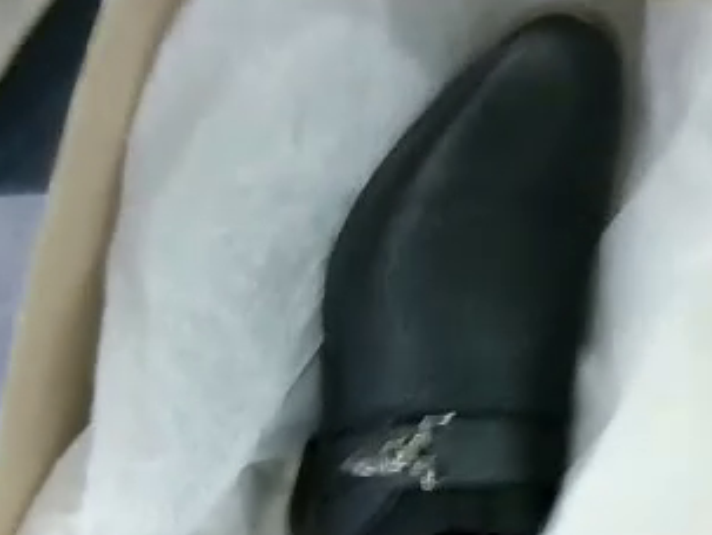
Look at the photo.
The spot at (x=546, y=228) — depth? -> 11.8 in from the camera.
Check whether the spot at (x=121, y=486) lies at a greater depth than the spot at (x=626, y=522). Write 1 for yes and 0 for no. -> 1
What distance separates the spot at (x=316, y=346) from the camera? -> 12.7 in or so.
Estimate depth: the spot at (x=442, y=195). -> 11.7 in from the camera.
depth from camera for the spot at (x=12, y=470) -> It's about 13.3 in away.
